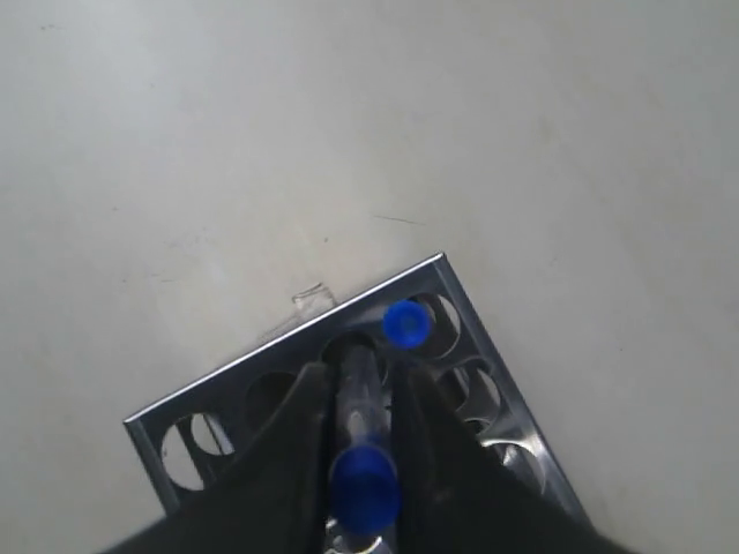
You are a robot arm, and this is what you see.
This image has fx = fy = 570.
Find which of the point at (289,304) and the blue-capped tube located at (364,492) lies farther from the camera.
The point at (289,304).
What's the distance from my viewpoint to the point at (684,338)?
27 cm.
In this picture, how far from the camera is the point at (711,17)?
30 cm.
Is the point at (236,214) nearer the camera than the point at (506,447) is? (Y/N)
N.
